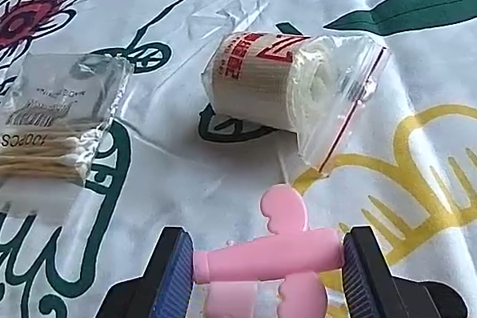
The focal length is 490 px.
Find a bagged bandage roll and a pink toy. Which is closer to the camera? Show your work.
Bagged bandage roll: at (301, 84), depth ≈ 17.6 cm
Pink toy: at (292, 254), depth ≈ 12.2 cm
Depths: 12.2 < 17.6
Closer to the camera: pink toy
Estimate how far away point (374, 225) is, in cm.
15.8
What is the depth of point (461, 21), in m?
0.224
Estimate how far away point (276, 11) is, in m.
0.274
